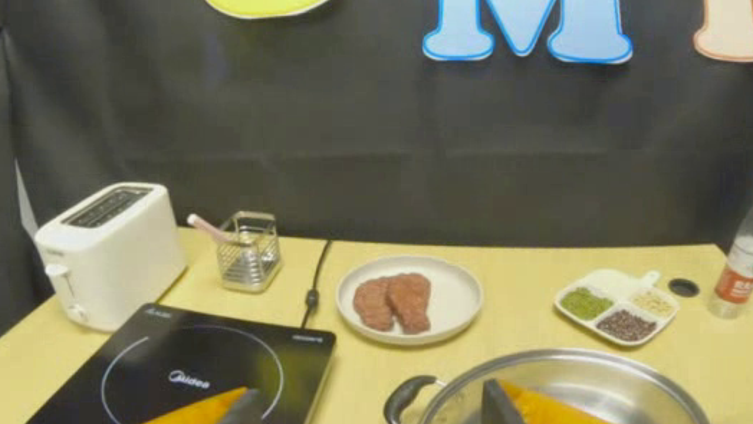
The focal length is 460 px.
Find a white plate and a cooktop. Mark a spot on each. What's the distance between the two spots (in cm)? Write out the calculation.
White plate: at (457, 295), depth ~ 67.5 cm
Cooktop: at (177, 357), depth ~ 48.6 cm
Offset across the image ~ 37.1 cm
Depth offset = 67.5 - 48.6 = 18.9 cm
Distance = sqrt(offset across the image**2 + depth offset**2) = sqrt(37.1**2 + 18.9**2) = 41.6 cm
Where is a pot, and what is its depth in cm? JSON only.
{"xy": [598, 381], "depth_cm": 42.5}
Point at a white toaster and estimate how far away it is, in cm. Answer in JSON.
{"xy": [112, 256], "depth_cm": 57.7}
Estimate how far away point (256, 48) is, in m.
0.821
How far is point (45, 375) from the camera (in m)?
0.470
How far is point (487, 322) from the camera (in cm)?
62.1
